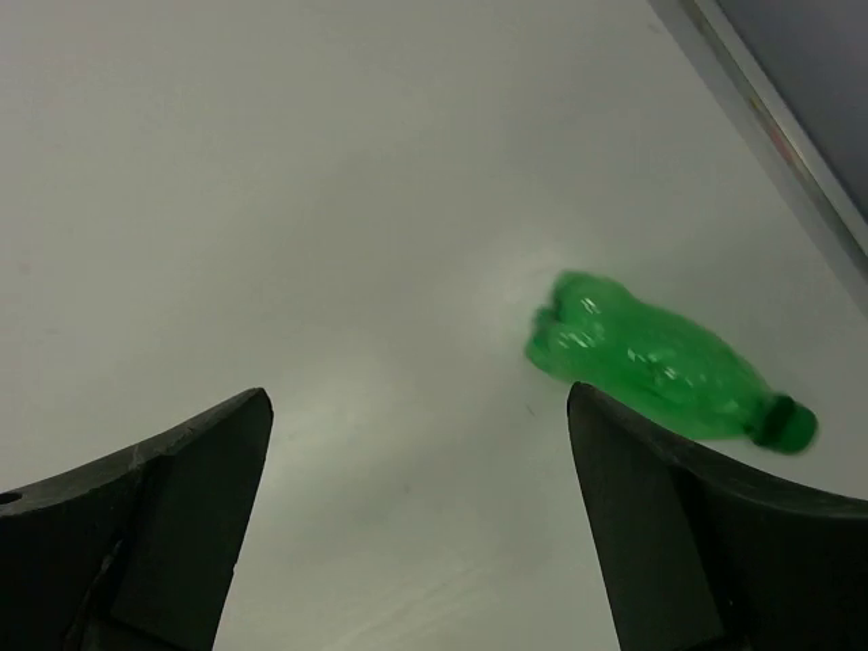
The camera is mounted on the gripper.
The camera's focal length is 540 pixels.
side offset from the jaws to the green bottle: 119 mm right
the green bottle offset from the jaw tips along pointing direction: 93 mm
